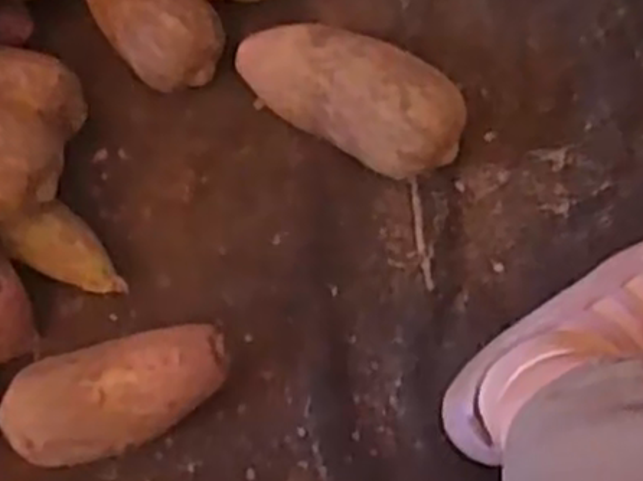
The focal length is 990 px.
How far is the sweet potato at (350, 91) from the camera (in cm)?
66.1
